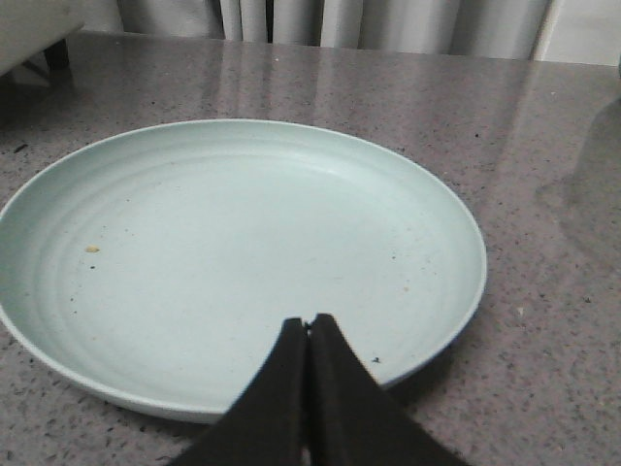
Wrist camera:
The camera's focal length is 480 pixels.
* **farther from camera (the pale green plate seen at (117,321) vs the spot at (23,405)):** the pale green plate seen at (117,321)
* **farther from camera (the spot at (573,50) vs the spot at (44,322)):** the spot at (573,50)
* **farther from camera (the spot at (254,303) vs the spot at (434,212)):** the spot at (434,212)
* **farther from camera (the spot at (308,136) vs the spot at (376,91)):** the spot at (376,91)
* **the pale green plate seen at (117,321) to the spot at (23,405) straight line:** 4.0 cm
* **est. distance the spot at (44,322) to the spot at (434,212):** 18.0 cm
